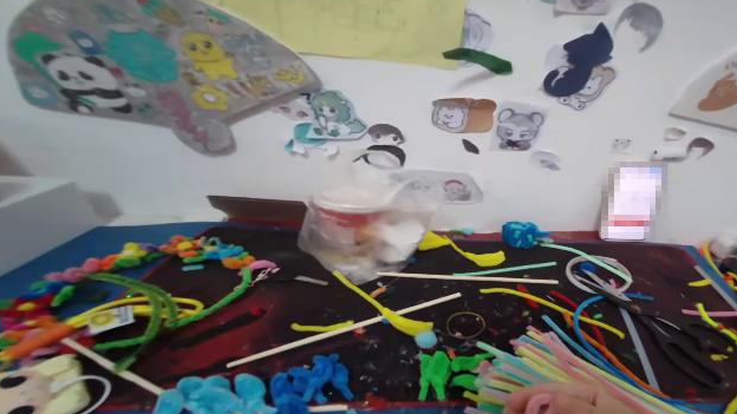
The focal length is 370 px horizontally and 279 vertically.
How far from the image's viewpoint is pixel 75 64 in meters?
0.525

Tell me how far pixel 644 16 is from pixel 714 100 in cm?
17.1

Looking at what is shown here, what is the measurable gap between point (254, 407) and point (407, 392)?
11.9 cm

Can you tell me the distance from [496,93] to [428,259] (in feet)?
0.973

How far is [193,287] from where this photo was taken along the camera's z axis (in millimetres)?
474

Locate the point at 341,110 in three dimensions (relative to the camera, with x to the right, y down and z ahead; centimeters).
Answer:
(-2.8, -16.1, 50.4)

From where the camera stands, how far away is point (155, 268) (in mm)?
511

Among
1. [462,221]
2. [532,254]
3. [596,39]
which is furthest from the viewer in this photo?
[462,221]

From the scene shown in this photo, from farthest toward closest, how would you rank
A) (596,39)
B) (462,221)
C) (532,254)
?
1. (462,221)
2. (532,254)
3. (596,39)

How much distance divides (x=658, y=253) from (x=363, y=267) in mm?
432

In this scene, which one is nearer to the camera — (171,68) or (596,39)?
(596,39)

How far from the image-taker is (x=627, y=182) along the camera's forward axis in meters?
0.466

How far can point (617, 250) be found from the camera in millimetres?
477

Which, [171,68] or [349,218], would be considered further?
[171,68]

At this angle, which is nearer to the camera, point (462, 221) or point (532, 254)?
point (532, 254)

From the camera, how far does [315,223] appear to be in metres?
0.438

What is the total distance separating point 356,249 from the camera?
0.449 meters

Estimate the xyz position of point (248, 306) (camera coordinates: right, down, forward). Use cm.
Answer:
(-11.5, 13.6, 43.5)

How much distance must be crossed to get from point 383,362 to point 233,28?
473mm

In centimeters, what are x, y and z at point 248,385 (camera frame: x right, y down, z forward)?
(-9.2, 19.5, 34.7)

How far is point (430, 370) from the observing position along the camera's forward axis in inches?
12.93

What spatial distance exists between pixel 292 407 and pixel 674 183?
0.590 meters

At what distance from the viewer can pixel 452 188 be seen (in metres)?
0.552
